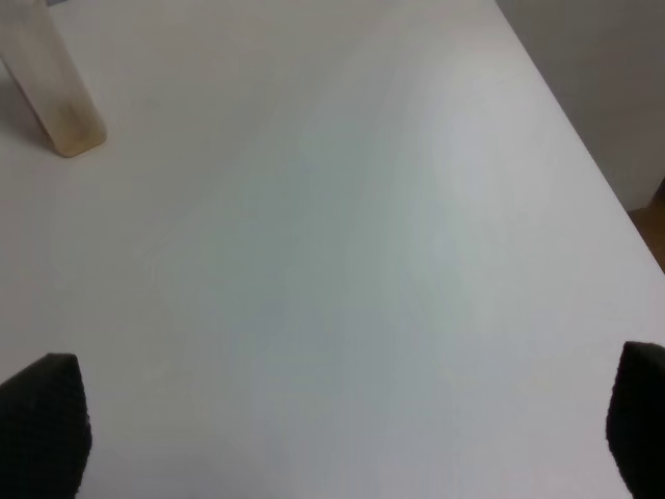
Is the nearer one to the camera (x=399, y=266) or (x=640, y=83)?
(x=399, y=266)

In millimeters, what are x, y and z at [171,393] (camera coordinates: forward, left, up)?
(344, 88, -77)

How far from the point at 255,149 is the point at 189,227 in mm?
87

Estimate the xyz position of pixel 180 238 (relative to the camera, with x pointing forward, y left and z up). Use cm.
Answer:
(41.7, 10.1, 0.8)

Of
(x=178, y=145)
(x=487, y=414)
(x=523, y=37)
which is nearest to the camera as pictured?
(x=487, y=414)

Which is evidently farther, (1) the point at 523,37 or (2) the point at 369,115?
(1) the point at 523,37

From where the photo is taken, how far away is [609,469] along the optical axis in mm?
314

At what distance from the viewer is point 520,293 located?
384 mm

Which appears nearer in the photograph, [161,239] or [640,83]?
[161,239]

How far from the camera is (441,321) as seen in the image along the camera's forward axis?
0.37 m

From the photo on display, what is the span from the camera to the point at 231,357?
0.36 metres

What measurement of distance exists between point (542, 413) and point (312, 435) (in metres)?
0.12

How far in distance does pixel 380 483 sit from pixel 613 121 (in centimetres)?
95.2

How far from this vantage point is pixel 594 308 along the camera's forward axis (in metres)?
0.38

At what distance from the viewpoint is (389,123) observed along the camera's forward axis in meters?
0.49

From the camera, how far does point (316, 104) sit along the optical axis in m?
0.51

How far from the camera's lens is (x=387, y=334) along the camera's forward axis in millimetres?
366

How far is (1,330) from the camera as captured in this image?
1.220 feet

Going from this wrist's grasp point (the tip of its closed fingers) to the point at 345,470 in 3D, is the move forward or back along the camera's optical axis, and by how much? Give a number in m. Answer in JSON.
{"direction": "forward", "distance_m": 0.195}

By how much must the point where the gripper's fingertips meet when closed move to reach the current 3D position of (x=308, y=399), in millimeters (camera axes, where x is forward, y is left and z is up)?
(220, 17, -50)

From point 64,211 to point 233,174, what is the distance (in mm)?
116

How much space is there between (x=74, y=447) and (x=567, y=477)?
0.27 meters

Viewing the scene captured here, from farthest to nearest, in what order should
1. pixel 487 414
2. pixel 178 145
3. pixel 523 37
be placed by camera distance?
pixel 523 37 > pixel 178 145 > pixel 487 414

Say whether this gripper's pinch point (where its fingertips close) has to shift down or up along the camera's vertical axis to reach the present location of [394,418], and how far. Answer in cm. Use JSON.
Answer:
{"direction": "down", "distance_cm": 5.8}

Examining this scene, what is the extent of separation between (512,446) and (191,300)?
0.654ft

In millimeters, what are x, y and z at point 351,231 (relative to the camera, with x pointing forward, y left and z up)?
(420, -11, 13)

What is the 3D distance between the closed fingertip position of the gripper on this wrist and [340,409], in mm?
223
